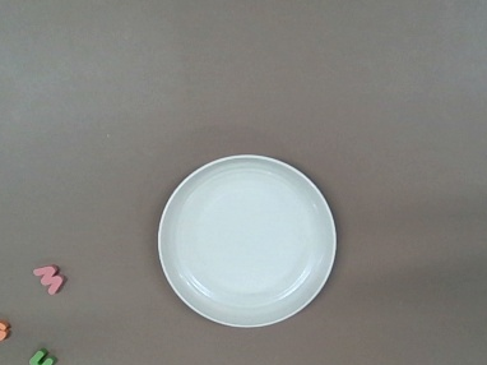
the plate width (real): 199 mm.
